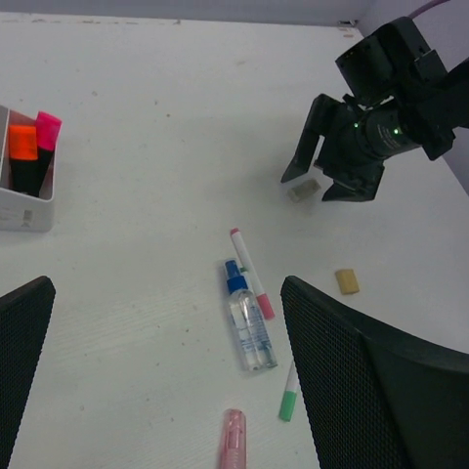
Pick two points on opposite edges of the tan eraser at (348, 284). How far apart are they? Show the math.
Physical size ≈ 3.4 cm
Edge pixels: (343, 269), (351, 293)
Size in the image = √((351 - 343)² + (293 - 269)²) = 25 px
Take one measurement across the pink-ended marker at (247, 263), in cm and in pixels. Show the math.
Physical size ≈ 12.3 cm
Edge pixels: (232, 228), (271, 318)
Size in the image = √((271 - 232)² + (318 - 228)²) = 98 px
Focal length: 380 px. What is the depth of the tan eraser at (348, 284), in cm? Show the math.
Depth = focal length × physical size / size in the image = 380 × 3.4 / 25 = 51.7 cm
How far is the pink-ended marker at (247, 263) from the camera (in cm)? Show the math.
Depth = focal length × physical size / size in the image = 380 × 12.3 / 98 = 47.7 cm
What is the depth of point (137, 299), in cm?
42.9
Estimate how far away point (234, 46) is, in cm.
67.2
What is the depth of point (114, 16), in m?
0.63
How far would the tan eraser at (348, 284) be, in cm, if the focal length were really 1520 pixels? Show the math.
Depth = focal length × physical size / size in the image = 1520 × 3.4 / 25 = 206.7 cm
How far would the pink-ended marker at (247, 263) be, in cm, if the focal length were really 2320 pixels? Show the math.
Depth = focal length × physical size / size in the image = 2320 × 12.3 / 98 = 291.2 cm
